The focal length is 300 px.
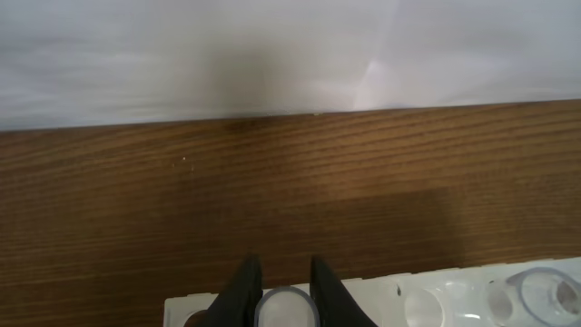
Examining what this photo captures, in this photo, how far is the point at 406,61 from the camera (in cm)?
22.1

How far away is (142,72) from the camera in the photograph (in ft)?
0.693

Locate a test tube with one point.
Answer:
(286, 308)

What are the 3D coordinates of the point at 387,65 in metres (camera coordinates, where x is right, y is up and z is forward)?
(0.078, 0.075, 0.223)

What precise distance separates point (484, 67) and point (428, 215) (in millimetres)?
126

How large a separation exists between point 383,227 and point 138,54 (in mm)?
213

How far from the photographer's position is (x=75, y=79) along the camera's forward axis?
0.695 ft

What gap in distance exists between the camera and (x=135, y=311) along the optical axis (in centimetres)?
19.7

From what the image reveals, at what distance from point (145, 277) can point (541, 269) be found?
22.2 cm

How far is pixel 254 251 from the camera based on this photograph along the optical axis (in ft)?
0.703

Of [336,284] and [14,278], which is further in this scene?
[14,278]

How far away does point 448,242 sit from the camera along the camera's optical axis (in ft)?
0.716

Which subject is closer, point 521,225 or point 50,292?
point 50,292

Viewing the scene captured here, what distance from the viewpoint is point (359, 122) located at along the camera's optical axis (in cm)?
26.3

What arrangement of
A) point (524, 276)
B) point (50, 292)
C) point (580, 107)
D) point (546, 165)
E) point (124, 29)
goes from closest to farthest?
1. point (524, 276)
2. point (124, 29)
3. point (50, 292)
4. point (546, 165)
5. point (580, 107)

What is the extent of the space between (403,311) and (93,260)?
0.688 feet

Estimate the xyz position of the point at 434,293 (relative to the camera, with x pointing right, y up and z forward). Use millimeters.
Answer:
(56, -49, 110)

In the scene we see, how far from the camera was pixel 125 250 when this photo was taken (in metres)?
0.214
